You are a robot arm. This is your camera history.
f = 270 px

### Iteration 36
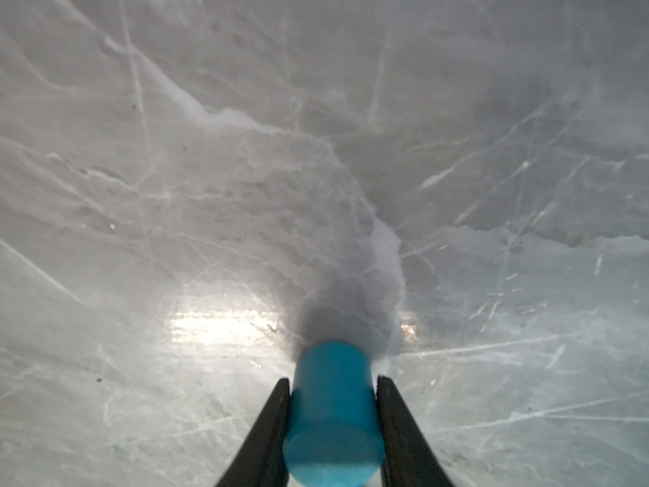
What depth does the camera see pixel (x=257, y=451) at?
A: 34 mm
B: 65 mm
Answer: B
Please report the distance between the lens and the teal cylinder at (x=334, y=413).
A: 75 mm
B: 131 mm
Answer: A
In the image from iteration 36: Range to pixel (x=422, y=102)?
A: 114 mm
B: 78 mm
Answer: B

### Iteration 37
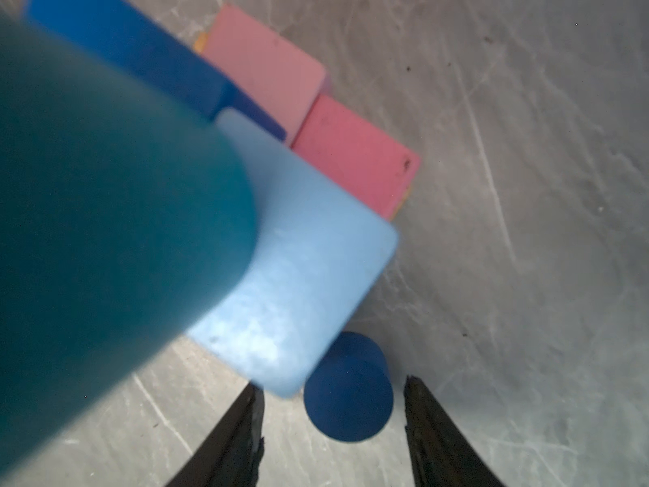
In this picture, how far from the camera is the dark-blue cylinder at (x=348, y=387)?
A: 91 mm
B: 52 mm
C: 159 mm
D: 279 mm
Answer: A
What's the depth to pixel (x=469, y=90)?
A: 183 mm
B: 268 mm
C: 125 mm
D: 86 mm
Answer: D
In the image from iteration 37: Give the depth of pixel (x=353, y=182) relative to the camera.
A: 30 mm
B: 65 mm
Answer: B

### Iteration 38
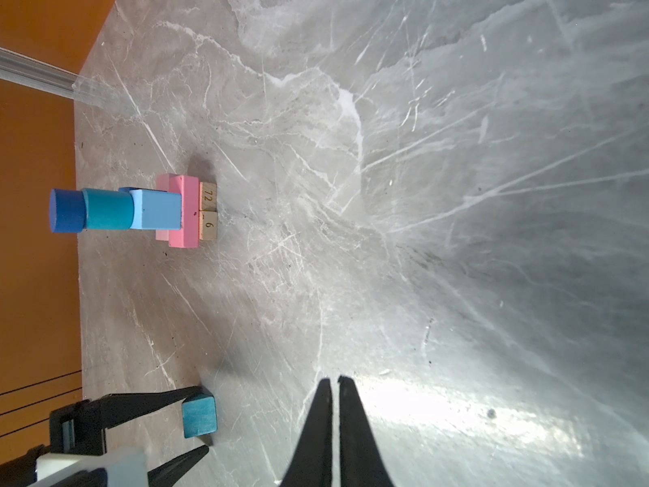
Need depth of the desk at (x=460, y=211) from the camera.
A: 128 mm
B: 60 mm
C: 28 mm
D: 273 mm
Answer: A

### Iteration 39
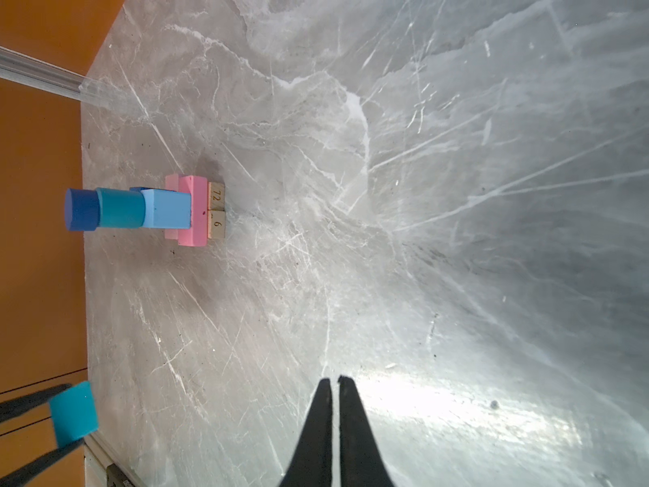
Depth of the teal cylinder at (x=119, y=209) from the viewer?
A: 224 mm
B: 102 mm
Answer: A
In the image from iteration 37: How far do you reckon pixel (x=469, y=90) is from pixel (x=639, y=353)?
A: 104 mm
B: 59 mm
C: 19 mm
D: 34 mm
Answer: A
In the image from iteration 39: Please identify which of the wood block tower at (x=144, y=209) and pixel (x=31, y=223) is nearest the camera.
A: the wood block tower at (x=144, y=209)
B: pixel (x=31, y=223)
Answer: A

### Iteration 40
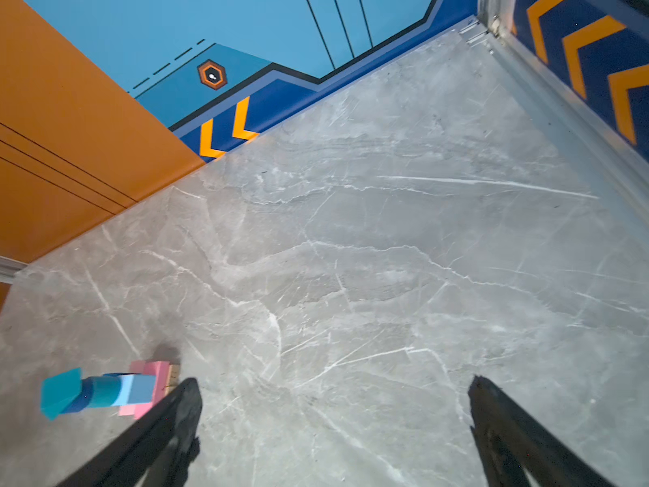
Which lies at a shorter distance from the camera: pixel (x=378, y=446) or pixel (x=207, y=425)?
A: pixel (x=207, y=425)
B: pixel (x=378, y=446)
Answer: B
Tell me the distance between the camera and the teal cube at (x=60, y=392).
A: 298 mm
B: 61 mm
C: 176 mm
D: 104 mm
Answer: A
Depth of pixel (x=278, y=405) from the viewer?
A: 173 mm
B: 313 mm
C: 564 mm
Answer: B
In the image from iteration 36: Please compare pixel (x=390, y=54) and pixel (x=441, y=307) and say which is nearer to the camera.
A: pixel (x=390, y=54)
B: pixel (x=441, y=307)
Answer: A
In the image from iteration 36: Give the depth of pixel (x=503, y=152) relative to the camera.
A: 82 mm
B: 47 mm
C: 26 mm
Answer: A
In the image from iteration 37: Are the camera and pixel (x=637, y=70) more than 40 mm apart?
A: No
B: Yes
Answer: B
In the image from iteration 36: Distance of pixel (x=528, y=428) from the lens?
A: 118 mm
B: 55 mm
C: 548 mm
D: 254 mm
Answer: A
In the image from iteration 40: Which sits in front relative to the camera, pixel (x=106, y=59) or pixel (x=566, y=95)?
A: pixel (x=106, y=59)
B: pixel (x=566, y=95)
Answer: B
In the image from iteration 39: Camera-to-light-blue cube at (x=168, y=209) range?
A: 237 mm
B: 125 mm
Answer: A
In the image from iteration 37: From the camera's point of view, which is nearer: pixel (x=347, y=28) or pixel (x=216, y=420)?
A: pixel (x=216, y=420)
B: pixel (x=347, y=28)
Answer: B
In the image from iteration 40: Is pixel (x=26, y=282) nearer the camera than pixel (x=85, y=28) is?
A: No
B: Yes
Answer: A
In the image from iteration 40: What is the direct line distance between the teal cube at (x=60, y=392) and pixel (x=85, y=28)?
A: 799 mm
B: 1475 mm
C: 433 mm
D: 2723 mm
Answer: C
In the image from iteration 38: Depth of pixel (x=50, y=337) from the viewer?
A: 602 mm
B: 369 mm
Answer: A
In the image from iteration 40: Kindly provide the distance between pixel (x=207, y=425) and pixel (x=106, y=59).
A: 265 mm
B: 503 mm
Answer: B
